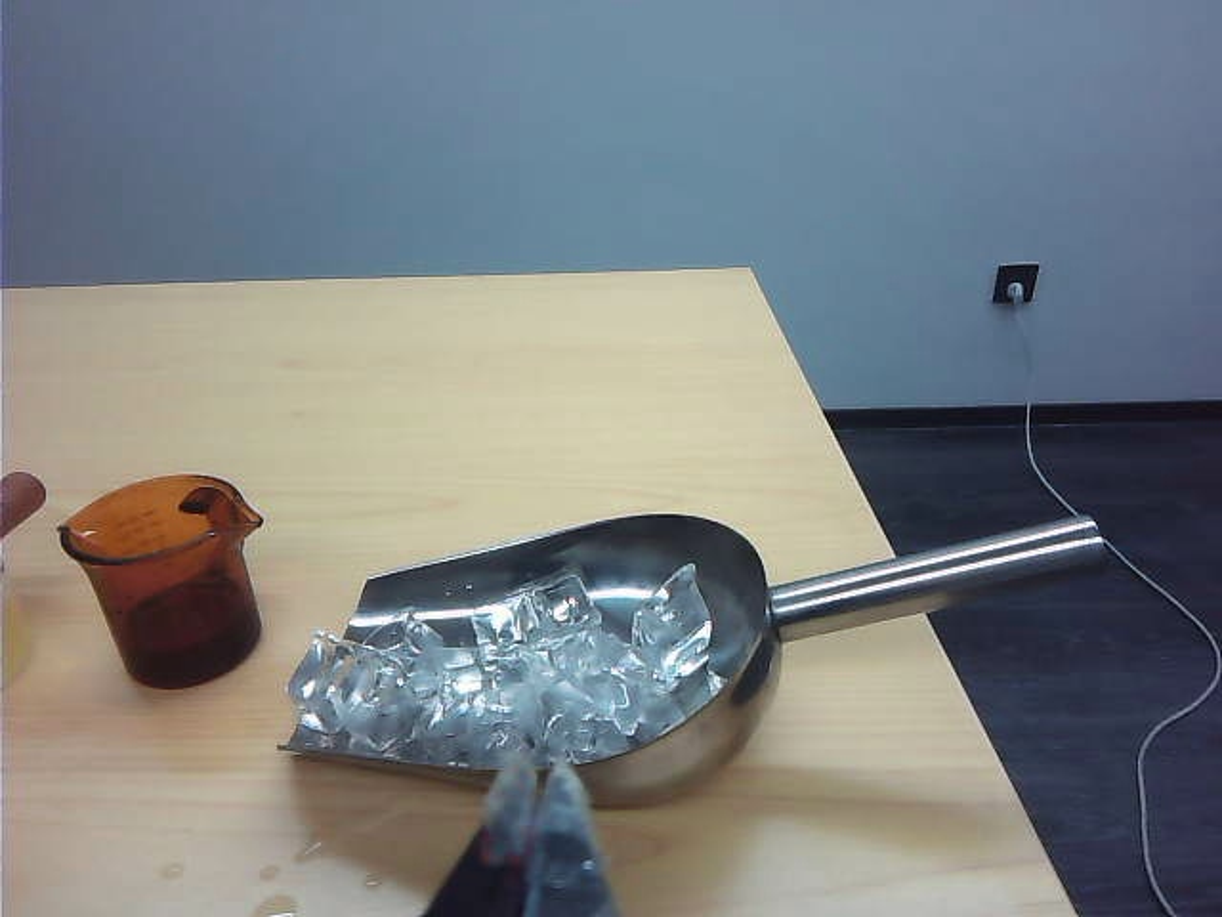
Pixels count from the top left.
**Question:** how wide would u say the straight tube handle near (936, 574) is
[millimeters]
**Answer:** Close to 17 millimeters.

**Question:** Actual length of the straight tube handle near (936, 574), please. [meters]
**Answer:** I'd guess 0.101 meters.

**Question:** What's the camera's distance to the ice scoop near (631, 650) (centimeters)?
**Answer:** It's roughly 30.2 centimeters from the lens.

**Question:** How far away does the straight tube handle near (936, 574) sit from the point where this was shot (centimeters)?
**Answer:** 27.2 centimeters or so.

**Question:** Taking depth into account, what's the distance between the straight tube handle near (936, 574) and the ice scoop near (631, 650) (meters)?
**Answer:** ~0.105 meters

